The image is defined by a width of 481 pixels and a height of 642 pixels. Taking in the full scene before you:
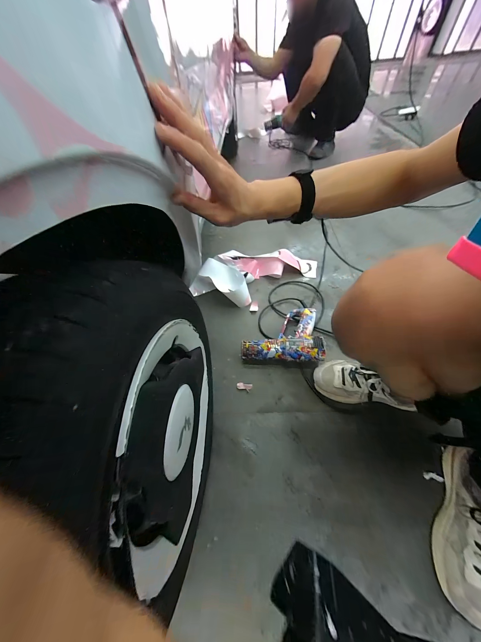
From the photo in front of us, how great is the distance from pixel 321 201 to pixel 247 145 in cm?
150.2

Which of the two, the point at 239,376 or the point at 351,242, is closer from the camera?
the point at 239,376

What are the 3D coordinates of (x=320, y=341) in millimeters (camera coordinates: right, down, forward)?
(211, 53, 571)

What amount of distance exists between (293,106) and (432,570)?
1804 mm

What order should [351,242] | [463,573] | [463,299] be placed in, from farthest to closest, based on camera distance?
[351,242] → [463,573] → [463,299]

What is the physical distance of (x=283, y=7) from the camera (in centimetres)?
102.5

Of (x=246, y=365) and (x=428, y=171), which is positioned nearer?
(x=428, y=171)

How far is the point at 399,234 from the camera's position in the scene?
811 millimetres

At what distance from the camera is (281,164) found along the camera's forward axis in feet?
4.525

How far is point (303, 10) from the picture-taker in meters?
1.056

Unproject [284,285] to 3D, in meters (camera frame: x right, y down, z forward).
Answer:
(0.164, -0.131, 0.793)

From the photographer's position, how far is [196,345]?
0.413 meters

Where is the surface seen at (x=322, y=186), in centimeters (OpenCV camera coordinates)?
(12.3, -20.2, 32.2)

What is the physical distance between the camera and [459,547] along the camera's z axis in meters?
0.353

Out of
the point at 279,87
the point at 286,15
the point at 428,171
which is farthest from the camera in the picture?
the point at 279,87

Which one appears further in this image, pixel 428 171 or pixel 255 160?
pixel 255 160

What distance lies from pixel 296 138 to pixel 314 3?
1.889 ft

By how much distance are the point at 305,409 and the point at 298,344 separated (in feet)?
0.535

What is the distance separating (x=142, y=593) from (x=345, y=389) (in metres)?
0.477

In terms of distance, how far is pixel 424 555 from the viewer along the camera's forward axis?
381 millimetres

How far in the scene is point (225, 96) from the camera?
3.293ft

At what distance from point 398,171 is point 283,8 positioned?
1471 mm

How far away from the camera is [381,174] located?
314 mm
